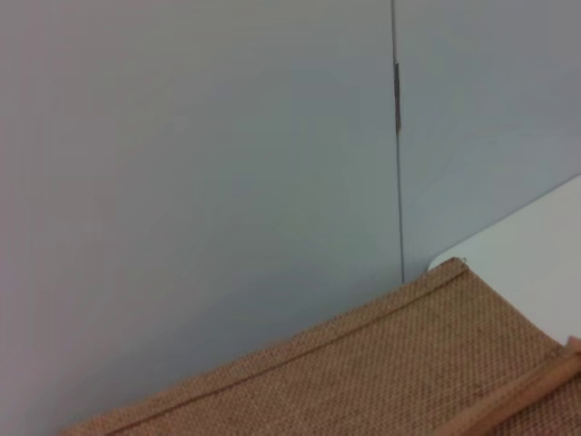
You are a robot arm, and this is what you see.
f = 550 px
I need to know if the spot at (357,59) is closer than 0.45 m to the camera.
yep
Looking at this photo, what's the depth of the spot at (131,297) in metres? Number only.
0.283
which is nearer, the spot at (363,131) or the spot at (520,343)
spot at (520,343)
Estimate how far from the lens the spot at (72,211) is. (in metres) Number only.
0.253
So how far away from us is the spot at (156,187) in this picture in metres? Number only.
0.274
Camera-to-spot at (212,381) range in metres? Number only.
0.284
